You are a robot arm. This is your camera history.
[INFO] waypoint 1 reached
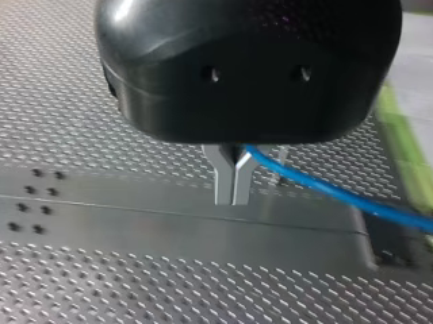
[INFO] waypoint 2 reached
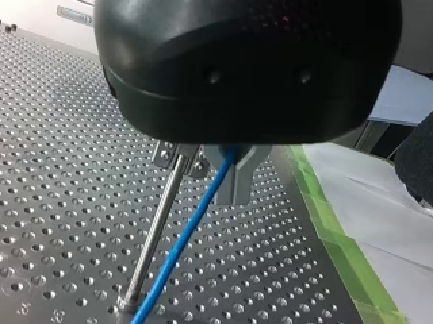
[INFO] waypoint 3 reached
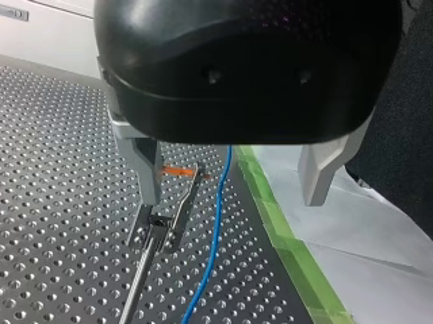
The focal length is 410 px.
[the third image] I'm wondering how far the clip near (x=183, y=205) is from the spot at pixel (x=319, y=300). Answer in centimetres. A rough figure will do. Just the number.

26

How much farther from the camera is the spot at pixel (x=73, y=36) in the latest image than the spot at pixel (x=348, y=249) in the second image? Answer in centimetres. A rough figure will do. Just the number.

74

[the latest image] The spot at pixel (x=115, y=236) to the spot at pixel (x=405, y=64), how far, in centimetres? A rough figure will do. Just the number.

71

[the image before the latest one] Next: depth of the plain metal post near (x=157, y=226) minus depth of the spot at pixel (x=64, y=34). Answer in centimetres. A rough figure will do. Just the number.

-96

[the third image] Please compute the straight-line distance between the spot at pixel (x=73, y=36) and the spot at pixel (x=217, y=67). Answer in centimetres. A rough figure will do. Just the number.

124

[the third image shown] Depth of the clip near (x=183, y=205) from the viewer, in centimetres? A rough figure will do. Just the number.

24

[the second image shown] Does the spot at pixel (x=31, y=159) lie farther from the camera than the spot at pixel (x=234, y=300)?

yes

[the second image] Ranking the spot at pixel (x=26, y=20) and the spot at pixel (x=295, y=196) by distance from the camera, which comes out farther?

spot at pixel (x=26, y=20)

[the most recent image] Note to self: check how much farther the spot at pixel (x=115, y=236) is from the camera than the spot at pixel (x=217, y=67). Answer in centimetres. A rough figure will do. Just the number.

34

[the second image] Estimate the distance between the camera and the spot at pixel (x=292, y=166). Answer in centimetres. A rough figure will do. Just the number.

64

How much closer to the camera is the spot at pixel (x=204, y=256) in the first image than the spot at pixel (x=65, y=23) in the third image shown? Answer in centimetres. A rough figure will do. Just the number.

68

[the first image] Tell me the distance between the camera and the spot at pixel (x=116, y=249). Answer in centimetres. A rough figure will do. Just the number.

49

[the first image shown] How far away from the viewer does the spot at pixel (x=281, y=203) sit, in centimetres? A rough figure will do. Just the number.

57

